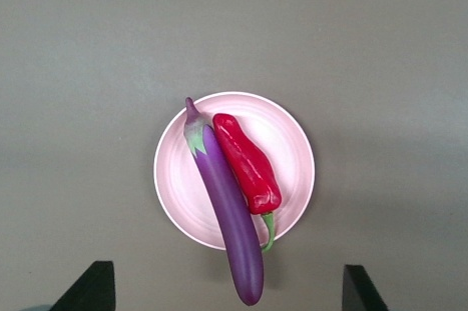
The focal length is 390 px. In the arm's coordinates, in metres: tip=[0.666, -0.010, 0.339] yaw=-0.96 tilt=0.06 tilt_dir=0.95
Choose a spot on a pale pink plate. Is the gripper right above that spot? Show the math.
Pale pink plate: at (267, 123)
Spot straight below the gripper: (250, 184)
Gap right in the picture: about 0.021 m
Gap up in the picture: about 0.072 m
Picture right, in the arm's axes = (cos(yaw), sin(yaw)) = (cos(-0.96), sin(-0.96)) = (0.574, -0.819)
Picture up, in the arm's axes = (-sin(yaw), cos(yaw)) = (0.819, 0.574)
Move = gap right * picture right + gap up * picture up = 0.021 * (0.574, -0.819) + 0.072 * (0.819, 0.574) = (0.071, 0.024) m
Goal = tip + move = (0.666, -0.010) + (0.071, 0.024) = (0.737, 0.014) m
Length of the move = sqrt(0.071^2 + 0.024^2) = 0.075 m
Lined up (within 0.02 m)? 0.075 >= 0.02, so no
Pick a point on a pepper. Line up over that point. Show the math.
Pepper: at (252, 166)
Spot straight below the gripper: (250, 184)
Gap right in the picture: about 0.002 m
Gap up in the picture: about 0.022 m
Picture right, in the arm's axes = (cos(yaw), sin(yaw)) = (cos(-0.96), sin(-0.96)) = (0.574, -0.819)
Picture up, in the arm's axes = (-sin(yaw), cos(yaw)) = (0.819, 0.574)
Move = gap right * picture right + gap up * picture up = 0.002 * (0.574, -0.819) + 0.022 * (0.819, 0.574) = (0.019, 0.011) m
Goal = tip + move = (0.666, -0.010) + (0.019, 0.011) = (0.685, 0.001) m
Length of the move = sqrt(0.019^2 + 0.011^2) = 0.022 m
Already lined up (within 0.02 m)? 0.022 >= 0.02, so no
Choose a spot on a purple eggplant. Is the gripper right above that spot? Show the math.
Purple eggplant: at (236, 225)
Spot straight below the gripper: (250, 184)
Gap right in the picture: about -0.017 m
Gap up in the picture: about -0.045 m
Picture right, in the arm's axes = (cos(yaw), sin(yaw)) = (cos(-0.96), sin(-0.96)) = (0.574, -0.819)
Picture up, in the arm's axes = (-sin(yaw), cos(yaw)) = (0.819, 0.574)
Move = gap right * picture right + gap up * picture up = -0.017 * (0.574, -0.819) + (-0.045) * (0.819, 0.574) = (-0.047, -0.012) m
Goal = tip + move = (0.666, -0.010) + (-0.047, -0.012) = (0.619, -0.022) m
Length of the move = sqrt((-0.047)^2 + (-0.012)^2) = 0.049 m
Lined up (within 0.02 m)? 0.049 >= 0.02, so no
